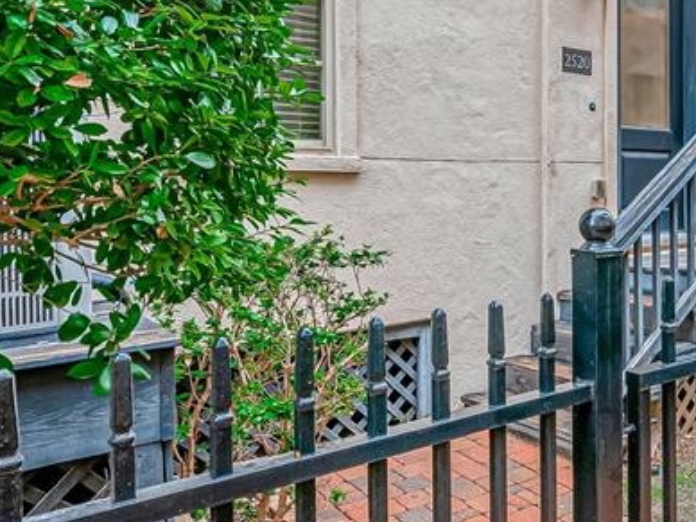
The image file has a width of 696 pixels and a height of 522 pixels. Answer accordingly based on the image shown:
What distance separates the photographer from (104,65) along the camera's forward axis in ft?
4.68

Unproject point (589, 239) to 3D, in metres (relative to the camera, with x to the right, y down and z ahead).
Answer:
(0.58, -0.05, 1.86)

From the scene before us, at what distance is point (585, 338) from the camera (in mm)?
1850

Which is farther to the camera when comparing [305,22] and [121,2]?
[305,22]

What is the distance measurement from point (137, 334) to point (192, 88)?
5.79 feet

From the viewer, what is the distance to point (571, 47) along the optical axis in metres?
5.33

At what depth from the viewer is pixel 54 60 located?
1382mm

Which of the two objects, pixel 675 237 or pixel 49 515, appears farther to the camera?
pixel 675 237

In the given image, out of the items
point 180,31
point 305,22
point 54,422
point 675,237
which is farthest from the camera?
point 305,22

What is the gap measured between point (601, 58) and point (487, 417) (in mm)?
4469

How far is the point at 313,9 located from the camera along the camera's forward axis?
4.73m

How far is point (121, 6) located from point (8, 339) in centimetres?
180

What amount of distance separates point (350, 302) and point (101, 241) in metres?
1.89

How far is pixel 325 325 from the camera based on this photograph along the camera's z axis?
3.79 meters

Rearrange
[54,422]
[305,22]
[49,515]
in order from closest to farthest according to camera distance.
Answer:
[49,515]
[54,422]
[305,22]

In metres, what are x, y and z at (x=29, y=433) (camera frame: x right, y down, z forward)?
(-0.96, 0.53, 3.03)

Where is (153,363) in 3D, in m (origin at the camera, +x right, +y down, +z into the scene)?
(-0.64, 0.35, 3.24)

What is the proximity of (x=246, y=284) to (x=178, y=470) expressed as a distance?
1502mm

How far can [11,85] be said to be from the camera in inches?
56.7

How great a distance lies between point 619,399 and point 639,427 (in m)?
0.16

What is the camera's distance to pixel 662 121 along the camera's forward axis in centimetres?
615

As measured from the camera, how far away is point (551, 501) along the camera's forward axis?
1795mm
